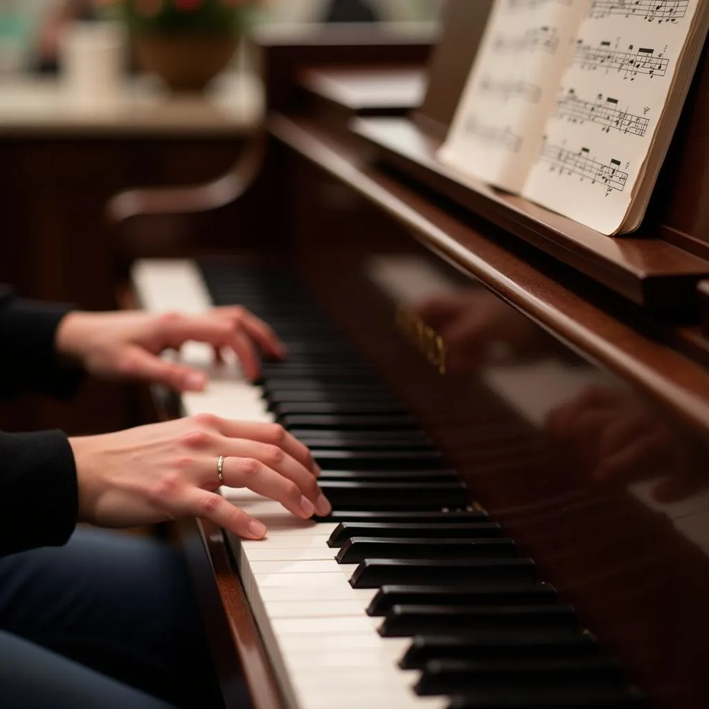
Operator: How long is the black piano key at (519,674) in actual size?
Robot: approximately 8.2 cm
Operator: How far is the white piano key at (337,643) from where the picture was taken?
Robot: approximately 68.8 cm
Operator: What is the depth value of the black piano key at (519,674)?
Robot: approximately 66.4 cm
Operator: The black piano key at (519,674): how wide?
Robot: approximately 1.2 cm
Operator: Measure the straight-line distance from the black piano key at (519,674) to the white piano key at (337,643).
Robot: approximately 7.9 cm
